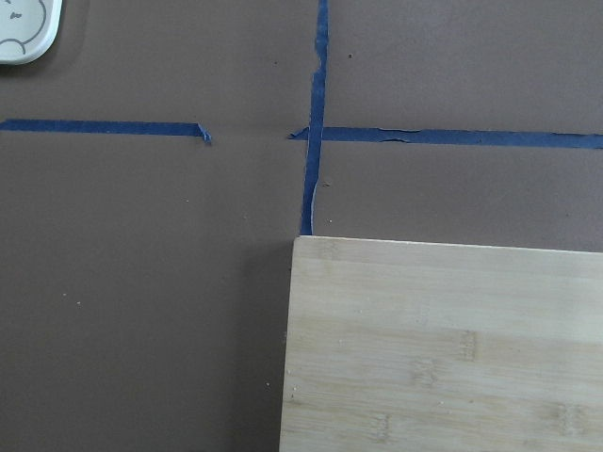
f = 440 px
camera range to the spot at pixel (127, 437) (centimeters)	31.7
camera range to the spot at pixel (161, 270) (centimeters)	32.7
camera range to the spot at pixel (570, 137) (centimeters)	29.4
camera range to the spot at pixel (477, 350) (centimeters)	27.4
